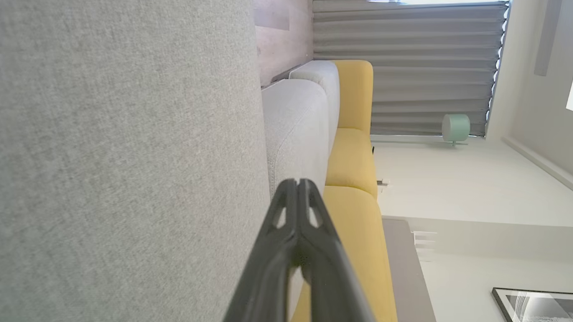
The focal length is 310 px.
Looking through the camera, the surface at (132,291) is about 16.5 cm away.
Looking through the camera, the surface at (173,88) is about 19.6 cm away.
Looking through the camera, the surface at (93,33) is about 13.7 cm away.
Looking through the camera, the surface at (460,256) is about 197.0 cm away.
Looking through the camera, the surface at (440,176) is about 251.6 cm away.
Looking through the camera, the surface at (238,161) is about 31.0 cm away.
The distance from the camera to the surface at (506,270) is 182.2 cm.
